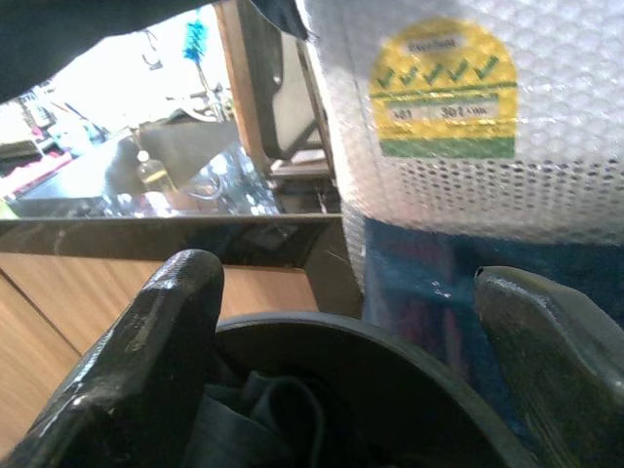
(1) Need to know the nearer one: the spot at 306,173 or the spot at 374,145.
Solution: The spot at 374,145.
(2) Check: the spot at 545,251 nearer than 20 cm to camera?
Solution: No.
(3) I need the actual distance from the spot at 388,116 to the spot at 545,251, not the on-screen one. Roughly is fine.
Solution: 14 cm.
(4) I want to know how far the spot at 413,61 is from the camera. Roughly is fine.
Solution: 21 cm.
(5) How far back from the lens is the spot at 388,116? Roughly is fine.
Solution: 24 cm.
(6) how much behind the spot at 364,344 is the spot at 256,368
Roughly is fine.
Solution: 4 cm.
